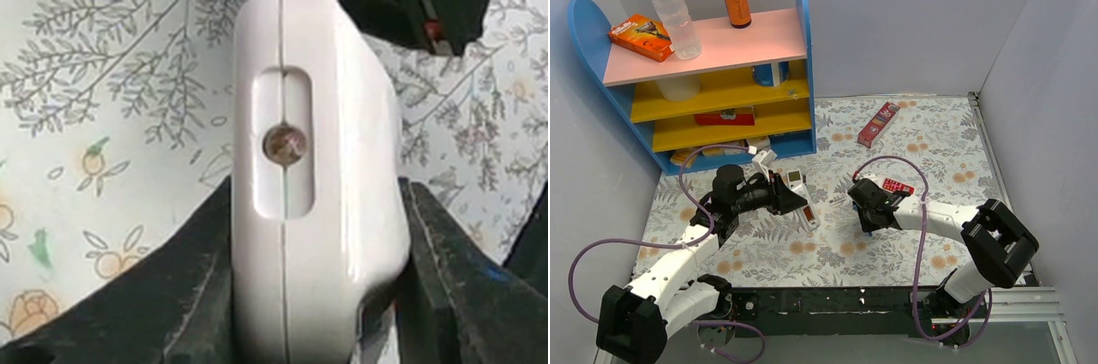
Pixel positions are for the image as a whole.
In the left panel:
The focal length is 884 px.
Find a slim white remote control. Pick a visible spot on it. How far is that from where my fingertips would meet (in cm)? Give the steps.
Where the fingertips would meet: pixel (331, 198), depth ≈ 14.9 cm
Slim white remote control: pixel (308, 185), depth ≈ 10.2 cm
Ahead = object depth − fingertip depth = 10.2 − 14.9 = -4.7 cm
Right of the fingertips ≈ -0.2 cm
Down from the fingertips ≈ -0.7 cm
Distance = √(ahead² + right² + down²) = √((-4.7)² + (-0.2)² + (-0.7)²) = 4.8 cm
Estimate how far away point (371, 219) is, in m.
0.10
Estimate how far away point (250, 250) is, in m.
0.10
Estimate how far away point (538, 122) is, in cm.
48.7
